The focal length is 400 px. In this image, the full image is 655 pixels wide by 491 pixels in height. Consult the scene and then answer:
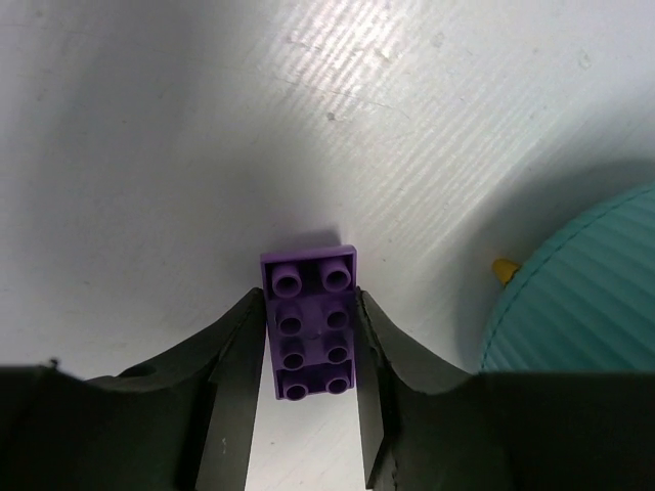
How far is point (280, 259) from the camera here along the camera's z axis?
132mm

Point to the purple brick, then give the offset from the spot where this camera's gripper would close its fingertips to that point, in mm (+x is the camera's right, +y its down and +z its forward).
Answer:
(309, 325), offset (0, 10, -6)

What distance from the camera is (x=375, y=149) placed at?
13.6 centimetres

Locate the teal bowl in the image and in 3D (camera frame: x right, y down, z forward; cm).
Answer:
(583, 297), at (7.9, 1.4, 12.3)

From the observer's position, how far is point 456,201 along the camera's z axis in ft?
0.498

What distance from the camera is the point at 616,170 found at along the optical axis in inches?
6.26

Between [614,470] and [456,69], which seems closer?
[614,470]

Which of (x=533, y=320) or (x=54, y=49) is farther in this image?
(x=533, y=320)

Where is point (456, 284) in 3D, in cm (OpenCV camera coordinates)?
(5.5, 1.4, 17.1)

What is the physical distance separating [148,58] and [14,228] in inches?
2.74

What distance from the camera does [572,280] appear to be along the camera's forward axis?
0.129 m

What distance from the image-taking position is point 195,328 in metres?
0.157

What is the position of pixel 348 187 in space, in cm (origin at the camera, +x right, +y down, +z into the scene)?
(0.7, -2.2, 14.1)

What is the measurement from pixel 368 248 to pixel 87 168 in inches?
3.87

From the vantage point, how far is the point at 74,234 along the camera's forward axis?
13.0 centimetres

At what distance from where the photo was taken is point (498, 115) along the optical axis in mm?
139

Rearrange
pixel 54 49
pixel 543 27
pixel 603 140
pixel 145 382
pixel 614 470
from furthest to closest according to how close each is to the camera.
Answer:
pixel 603 140 > pixel 543 27 > pixel 54 49 > pixel 145 382 > pixel 614 470

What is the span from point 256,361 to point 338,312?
0.117 feet
